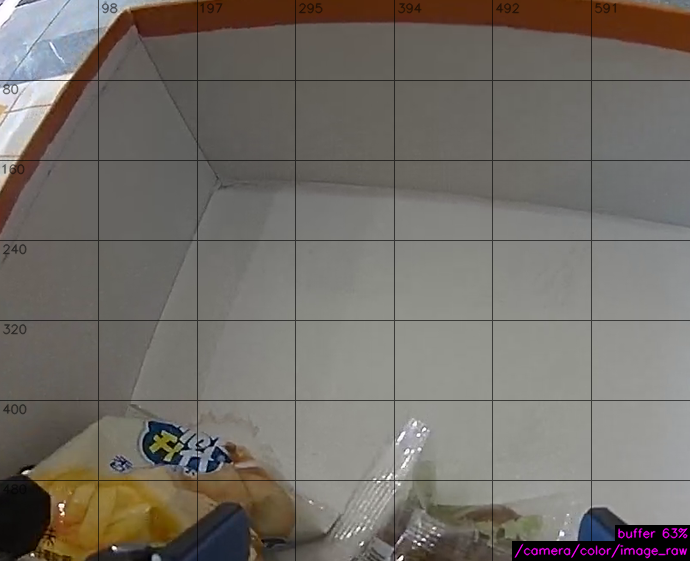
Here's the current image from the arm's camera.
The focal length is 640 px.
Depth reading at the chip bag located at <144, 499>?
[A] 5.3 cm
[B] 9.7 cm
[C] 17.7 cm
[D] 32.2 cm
[C]

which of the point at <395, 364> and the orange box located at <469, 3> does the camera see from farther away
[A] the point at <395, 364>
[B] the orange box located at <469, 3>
[A]

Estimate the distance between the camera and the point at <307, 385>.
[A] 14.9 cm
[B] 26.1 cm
[B]

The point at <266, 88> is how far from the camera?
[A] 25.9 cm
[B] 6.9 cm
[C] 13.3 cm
[A]

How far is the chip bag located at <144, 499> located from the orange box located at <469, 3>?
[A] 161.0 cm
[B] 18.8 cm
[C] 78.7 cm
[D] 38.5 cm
[B]

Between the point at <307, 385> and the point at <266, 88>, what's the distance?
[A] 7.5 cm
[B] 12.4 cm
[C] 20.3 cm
[B]

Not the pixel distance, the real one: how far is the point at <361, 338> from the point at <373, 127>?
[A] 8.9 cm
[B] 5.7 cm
[A]

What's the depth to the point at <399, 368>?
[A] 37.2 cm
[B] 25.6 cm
[B]

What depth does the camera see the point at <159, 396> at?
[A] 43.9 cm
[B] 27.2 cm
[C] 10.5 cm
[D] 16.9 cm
[B]

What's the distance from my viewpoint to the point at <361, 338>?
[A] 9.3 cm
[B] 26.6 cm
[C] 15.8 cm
[B]

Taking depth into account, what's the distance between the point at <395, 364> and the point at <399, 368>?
0.2 cm.

